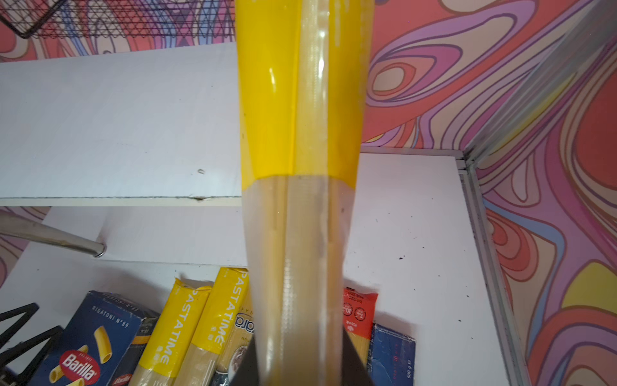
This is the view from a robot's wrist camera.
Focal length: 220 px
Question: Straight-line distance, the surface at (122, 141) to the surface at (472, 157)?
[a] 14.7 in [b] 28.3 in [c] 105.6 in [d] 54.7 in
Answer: [b] 28.3 in

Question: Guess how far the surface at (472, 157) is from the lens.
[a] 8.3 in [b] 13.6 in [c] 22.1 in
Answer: [c] 22.1 in

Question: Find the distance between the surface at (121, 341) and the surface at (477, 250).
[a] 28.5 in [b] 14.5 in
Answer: [a] 28.5 in

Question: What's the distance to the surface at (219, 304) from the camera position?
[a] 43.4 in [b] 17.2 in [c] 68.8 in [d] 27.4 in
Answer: [b] 17.2 in

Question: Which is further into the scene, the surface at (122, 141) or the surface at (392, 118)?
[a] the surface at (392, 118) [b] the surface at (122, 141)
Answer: [a] the surface at (392, 118)

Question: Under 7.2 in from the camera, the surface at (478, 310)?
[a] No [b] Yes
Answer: [a] No

